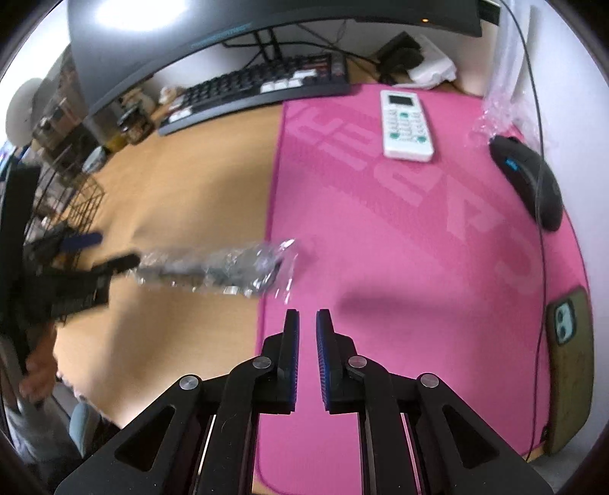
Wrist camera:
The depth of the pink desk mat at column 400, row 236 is 0.165 metres.
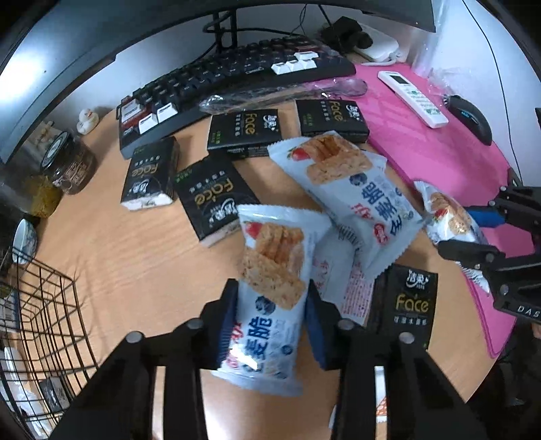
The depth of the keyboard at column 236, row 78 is 0.184 metres.
